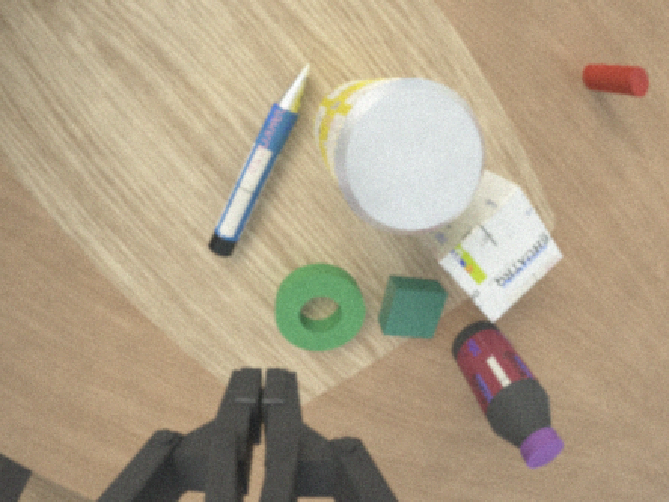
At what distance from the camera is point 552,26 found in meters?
0.250

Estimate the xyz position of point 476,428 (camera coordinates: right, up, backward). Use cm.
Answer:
(16.5, -20.0, -41.0)

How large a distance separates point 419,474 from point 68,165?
19.20 inches

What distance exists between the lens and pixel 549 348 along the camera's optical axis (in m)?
0.375

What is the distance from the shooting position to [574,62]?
0.862ft

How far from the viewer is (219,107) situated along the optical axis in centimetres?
24.9

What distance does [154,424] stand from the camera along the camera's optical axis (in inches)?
13.98

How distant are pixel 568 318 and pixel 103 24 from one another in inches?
18.85

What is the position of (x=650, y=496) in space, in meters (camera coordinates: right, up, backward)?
(0.829, -0.613, -0.675)

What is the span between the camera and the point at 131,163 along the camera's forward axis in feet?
0.836

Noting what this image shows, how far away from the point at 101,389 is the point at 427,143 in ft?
1.195

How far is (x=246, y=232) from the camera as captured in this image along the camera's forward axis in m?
0.287

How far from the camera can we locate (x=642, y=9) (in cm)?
24.6
